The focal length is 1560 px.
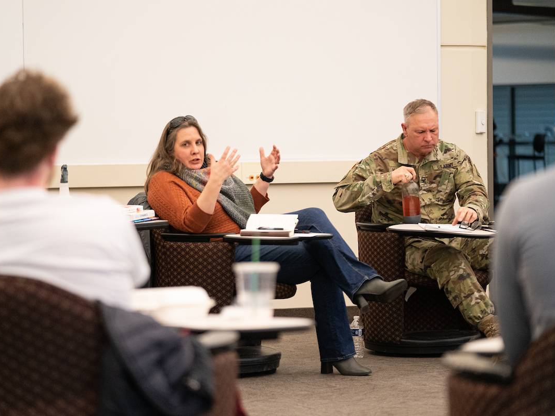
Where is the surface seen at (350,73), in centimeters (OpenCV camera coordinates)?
(49, -90, 1051)

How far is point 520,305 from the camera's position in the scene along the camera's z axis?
9.59ft

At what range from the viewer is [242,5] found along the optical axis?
1015cm

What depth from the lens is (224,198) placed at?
25.4ft

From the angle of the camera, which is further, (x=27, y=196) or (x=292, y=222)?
(x=292, y=222)

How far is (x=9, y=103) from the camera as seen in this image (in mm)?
2873

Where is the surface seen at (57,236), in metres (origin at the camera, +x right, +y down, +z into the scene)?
(-0.40, 0.05, 2.87)

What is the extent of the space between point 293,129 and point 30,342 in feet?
25.0

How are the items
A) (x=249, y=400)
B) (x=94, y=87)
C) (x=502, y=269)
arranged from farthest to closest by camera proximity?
(x=94, y=87) → (x=249, y=400) → (x=502, y=269)

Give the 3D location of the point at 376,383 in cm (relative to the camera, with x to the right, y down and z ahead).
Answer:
(44, 78, 693)

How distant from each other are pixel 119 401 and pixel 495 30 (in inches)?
887

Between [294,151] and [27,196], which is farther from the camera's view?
[294,151]

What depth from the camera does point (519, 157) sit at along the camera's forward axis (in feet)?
84.0

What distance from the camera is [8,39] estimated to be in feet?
31.2

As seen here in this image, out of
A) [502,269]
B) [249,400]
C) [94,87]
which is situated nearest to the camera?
[502,269]

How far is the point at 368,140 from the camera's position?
10544 millimetres

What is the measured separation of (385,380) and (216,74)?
3578mm

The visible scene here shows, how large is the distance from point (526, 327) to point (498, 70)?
24.0 meters

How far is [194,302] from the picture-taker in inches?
135

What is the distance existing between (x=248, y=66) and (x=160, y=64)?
610mm

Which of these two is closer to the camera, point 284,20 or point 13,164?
point 13,164

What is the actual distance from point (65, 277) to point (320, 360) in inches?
183

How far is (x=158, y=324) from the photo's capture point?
2.86m
